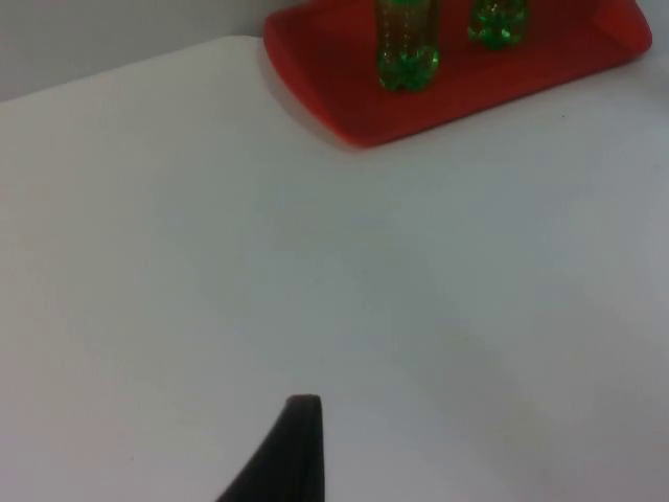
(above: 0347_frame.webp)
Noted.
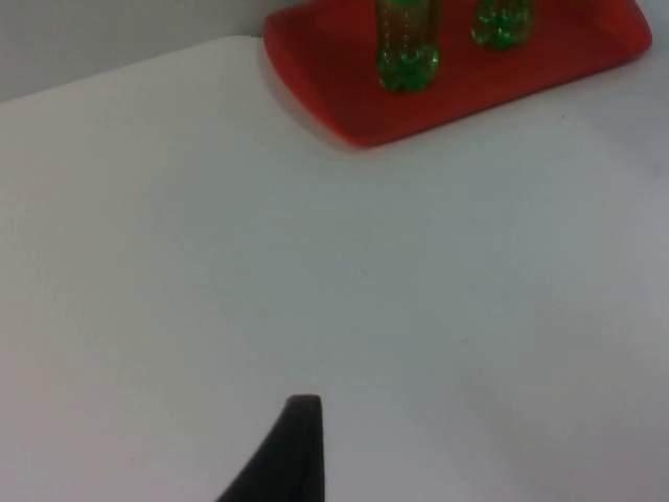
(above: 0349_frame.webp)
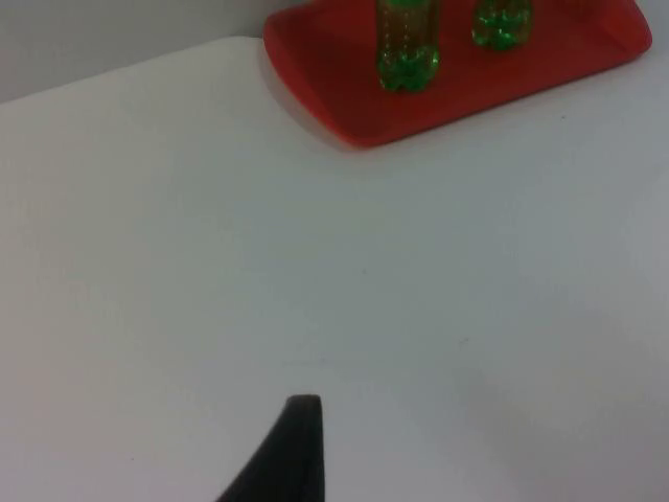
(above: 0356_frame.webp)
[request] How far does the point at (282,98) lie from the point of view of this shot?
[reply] around 66.2 centimetres
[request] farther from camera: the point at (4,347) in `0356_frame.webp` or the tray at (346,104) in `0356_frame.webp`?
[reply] the tray at (346,104) in `0356_frame.webp`
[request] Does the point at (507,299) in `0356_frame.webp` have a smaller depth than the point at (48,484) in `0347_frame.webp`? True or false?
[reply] false
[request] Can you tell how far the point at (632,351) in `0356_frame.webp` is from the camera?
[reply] around 45.0 centimetres
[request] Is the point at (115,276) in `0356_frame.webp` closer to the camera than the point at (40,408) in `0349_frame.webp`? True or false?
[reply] false
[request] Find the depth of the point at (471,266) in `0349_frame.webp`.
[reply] around 50.7 centimetres
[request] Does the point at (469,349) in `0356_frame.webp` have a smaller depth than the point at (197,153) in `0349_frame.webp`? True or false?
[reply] true
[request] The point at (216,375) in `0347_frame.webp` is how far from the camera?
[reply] around 45.8 centimetres
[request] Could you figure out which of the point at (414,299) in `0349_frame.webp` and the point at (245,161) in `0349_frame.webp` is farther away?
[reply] the point at (245,161) in `0349_frame.webp`
